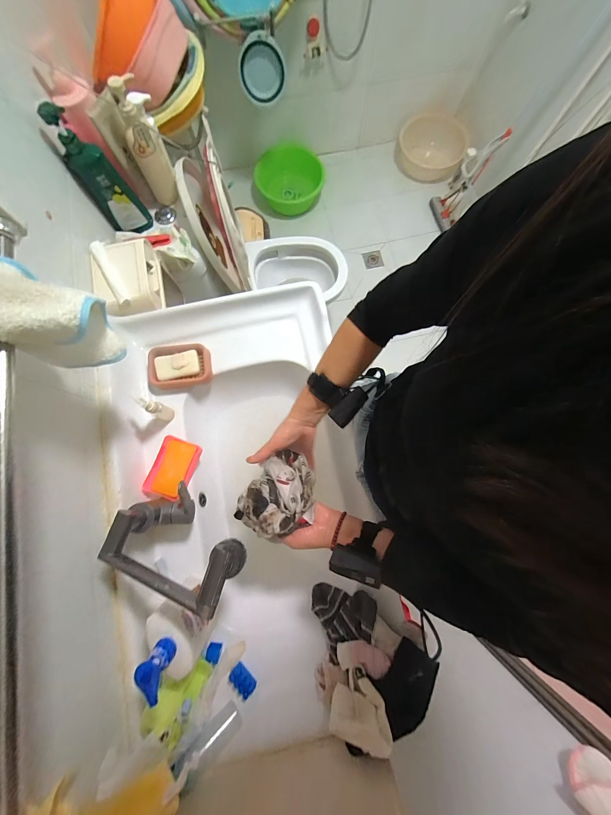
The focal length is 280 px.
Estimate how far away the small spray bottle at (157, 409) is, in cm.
54.5
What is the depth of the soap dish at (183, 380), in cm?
60.5
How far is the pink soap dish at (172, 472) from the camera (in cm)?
56.3
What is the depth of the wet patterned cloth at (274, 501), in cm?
46.7
